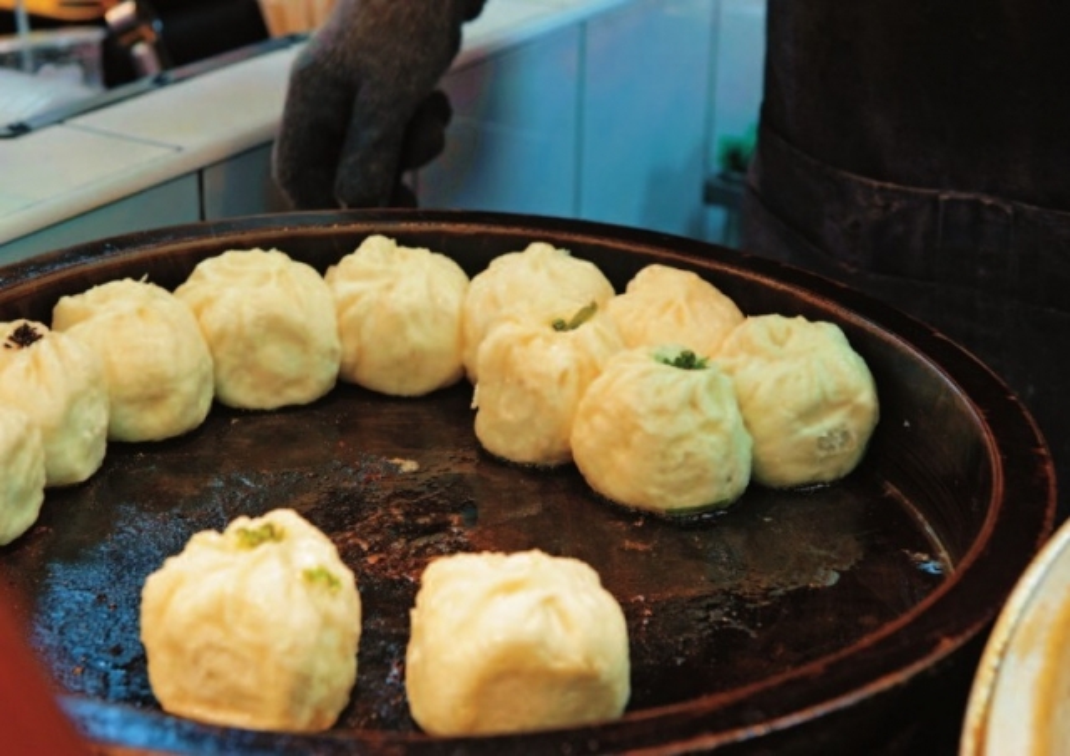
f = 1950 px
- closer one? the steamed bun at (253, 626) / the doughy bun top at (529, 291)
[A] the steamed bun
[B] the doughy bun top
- A
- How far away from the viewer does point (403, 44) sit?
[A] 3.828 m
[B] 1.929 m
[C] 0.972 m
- C
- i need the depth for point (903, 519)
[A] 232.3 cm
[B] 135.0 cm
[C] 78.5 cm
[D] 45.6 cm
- C
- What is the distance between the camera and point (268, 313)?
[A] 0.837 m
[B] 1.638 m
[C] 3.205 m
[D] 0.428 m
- A
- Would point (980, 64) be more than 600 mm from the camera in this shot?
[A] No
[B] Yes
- B
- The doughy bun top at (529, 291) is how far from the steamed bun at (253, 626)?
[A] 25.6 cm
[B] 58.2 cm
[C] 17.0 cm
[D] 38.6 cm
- A
